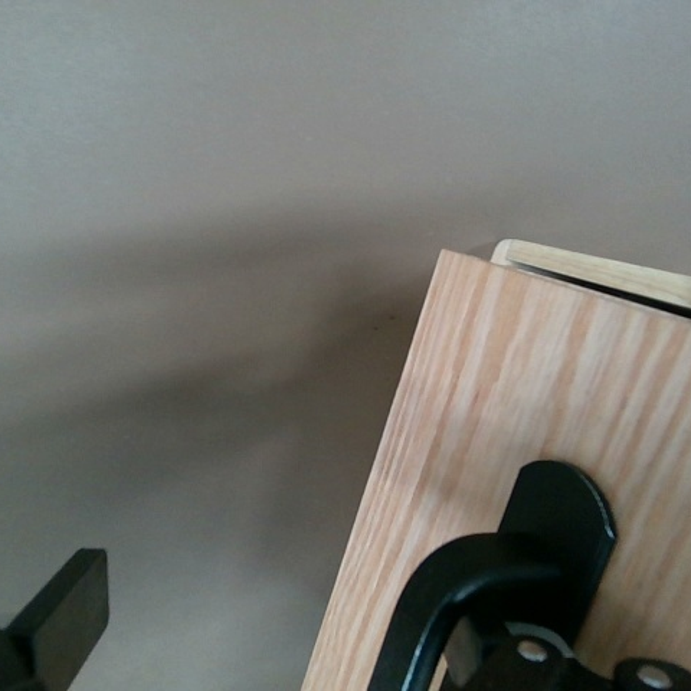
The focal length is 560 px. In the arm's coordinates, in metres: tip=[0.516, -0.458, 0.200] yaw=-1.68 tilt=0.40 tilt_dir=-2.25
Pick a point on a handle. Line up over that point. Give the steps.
Handle: pixel (475, 575)
Going straight down, the gripper lands at: (173, 325)
Offset right in the image ~ 0.038 m
Offset up in the image ~ 0.013 m, ignoring height (the point only appears below the landing spot because of the viewpoint)
Image right, in the arm's axes = (cos(yaw), sin(yaw)) = (cos(-1.68), sin(-1.68)) = (-0.109, -0.994)
Image up, in the arm's axes = (-sin(yaw), cos(yaw)) = (0.994, -0.109)
Move = offset right * image right + offset up * image up = 0.038 * (-0.109, -0.994) + 0.013 * (0.994, -0.109) = (0.009, -0.039) m
Goal = tip + move = (0.516, -0.458) + (0.009, -0.039) = (0.525, -0.497) m
Distance to move = sqrt(0.009**2 + (-0.039)**2) = 0.040 m
Lined up before the move (within 0.02 m)? 0.040 >= 0.02, so no
